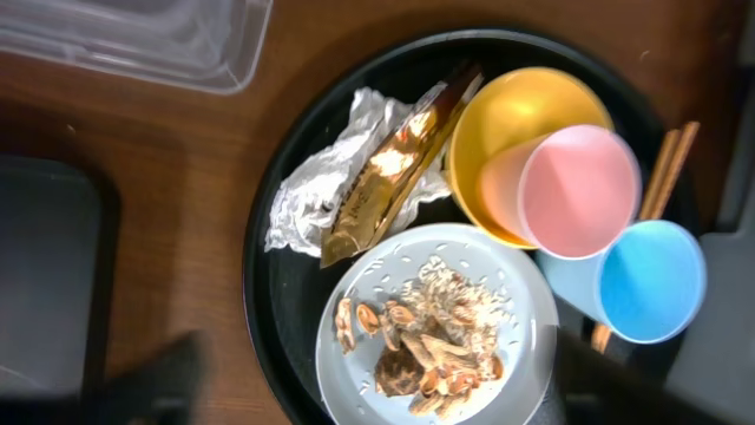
**How far should the end effector advance along its axis to be level with the pink cup?
A: 265 mm
B: 147 mm
C: 81 mm**
B

**How far should the end effector advance along its axis to be level with the yellow bowl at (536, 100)?
A: 78 mm
B: 221 mm
C: 131 mm**
B

**How far should the end effector advance along its axis to be level with the round black tray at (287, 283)?
A: 64 mm
B: 157 mm
C: 100 mm
D: 41 mm**
B

**How far should the end effector advance along its axis to be level with the gold-brown wrapper at (405, 154)?
A: 182 mm
B: 370 mm**
A

**How far should the end effector advance along its axis to be level with the white wrapper at (313, 189)?
A: 84 mm
B: 167 mm**
B

**Side offset from my fingertips to the round black tray?
A: right 66 mm
B: left 66 mm**
B

